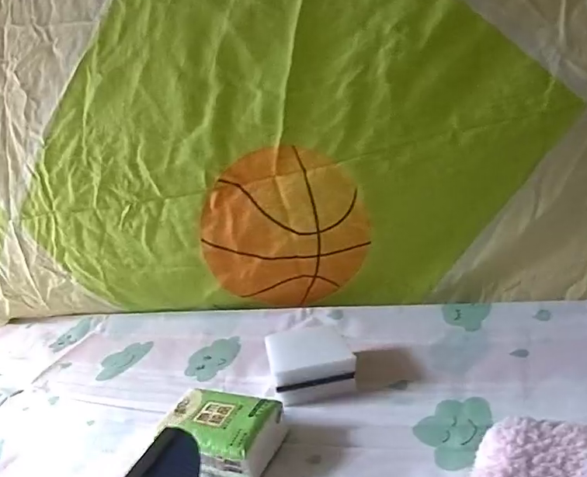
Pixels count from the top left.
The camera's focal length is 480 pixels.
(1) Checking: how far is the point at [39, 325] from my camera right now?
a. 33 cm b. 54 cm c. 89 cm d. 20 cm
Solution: b.
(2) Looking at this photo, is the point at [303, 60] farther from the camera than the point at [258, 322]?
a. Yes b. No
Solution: b.
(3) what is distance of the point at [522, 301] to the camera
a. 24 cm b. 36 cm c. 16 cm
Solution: b.
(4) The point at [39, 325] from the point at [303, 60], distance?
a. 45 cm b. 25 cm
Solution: a.
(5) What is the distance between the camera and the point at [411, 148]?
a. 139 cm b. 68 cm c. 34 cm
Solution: c.
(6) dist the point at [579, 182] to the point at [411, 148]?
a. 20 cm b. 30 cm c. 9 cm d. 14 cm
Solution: d.
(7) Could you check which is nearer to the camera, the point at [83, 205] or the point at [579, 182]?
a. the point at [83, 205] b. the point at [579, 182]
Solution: b.
